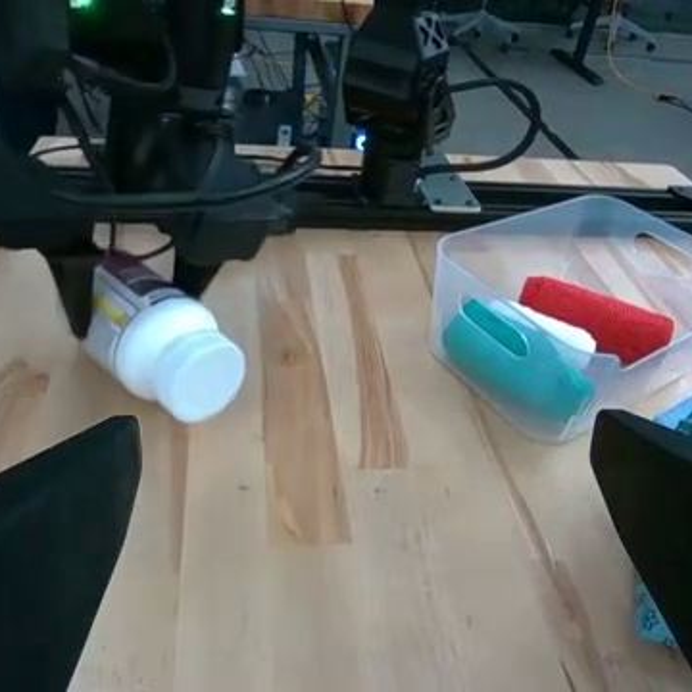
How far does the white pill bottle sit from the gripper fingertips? The gap is 240 millimetres.
